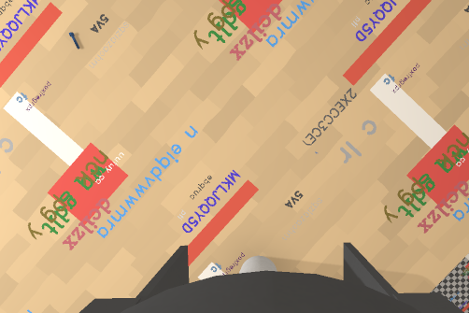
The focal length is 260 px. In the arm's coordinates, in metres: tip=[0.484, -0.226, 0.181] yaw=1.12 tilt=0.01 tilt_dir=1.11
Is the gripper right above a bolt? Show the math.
Bolt: pixel (74, 39)
Going straight down, the gripper lands at: (263, 192)
Error right in the picture ≈ -0.219 m
Error up in the picture ≈ 0.187 m
Picture right, in the arm's axes = (cos(yaw), sin(yaw)) = (cos(1.12), sin(1.12)) = (0.436, 0.900)
Picture up, in the arm's axes = (-sin(yaw), cos(yaw)) = (-0.900, 0.436)
Move = error right × picture right + error up × picture up = -0.219 × (0.436, 0.900) + 0.187 × (-0.900, 0.436) = (-0.264, -0.116) m
Target = tip + move = (0.484, -0.226) + (-0.264, -0.116) = (0.220, -0.342) m
Distance to move = √((-0.264)² + (-0.116)²) = 0.288 m
Lined up (within 0.02 m)? 0.288 ≥ 0.02, so no
